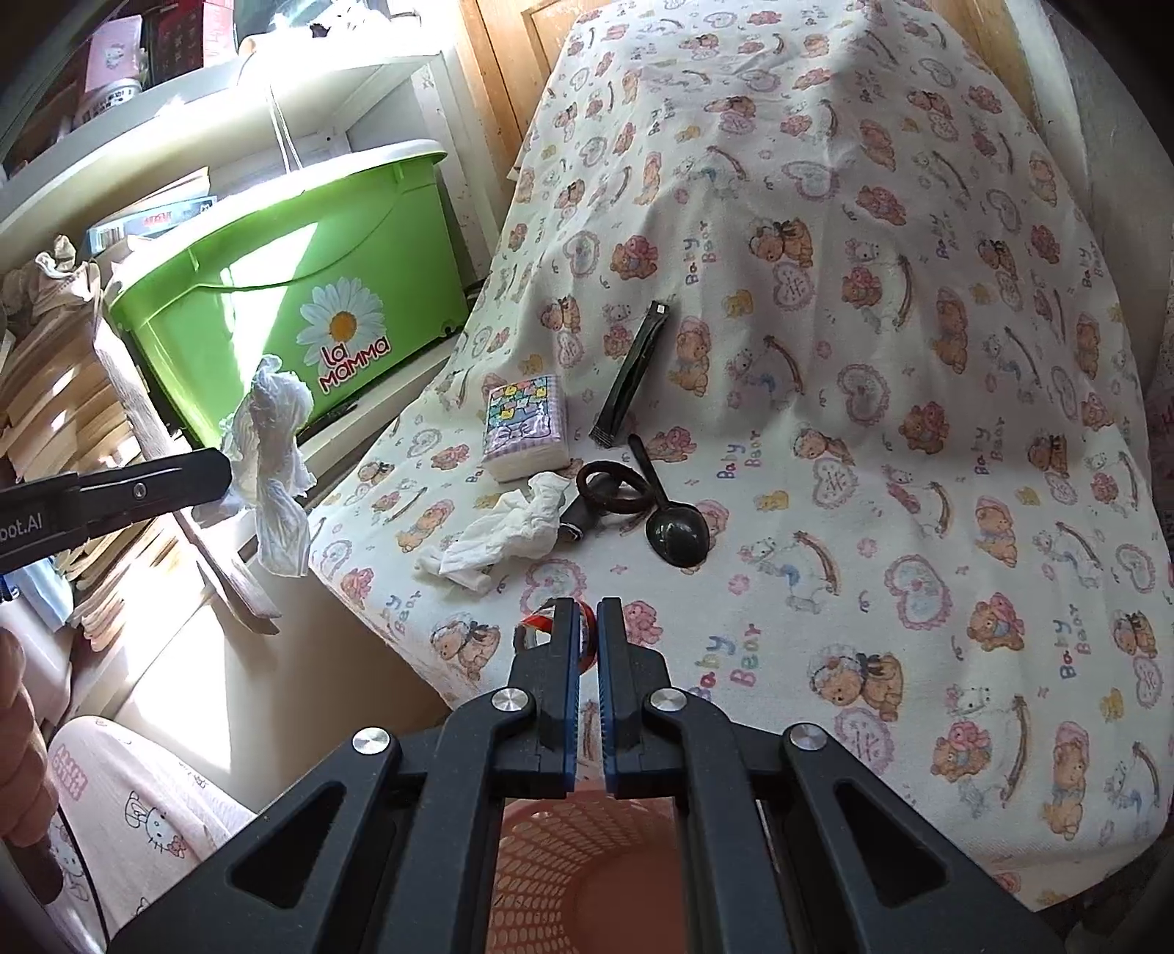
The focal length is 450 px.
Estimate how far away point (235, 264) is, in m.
0.29
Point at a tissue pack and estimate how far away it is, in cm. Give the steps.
Pixel: (524, 425)
Edges: (484, 434), (565, 422)
Size in pixels = sqrt((565 - 484)^2 + (434 - 422)^2) = 82 px
Physical size: about 5.4 cm
Distance from the camera = focal length * physical size / size in pixels = 450 * 5.4 / 82 = 29.6 cm
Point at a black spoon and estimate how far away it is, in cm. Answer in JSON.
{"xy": [676, 534], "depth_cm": 21.4}
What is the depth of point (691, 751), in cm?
6.6
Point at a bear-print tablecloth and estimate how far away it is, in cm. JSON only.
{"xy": [880, 439], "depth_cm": 21.8}
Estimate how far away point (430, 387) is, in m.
0.45
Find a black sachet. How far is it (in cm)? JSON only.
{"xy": [630, 374], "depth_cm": 28.1}
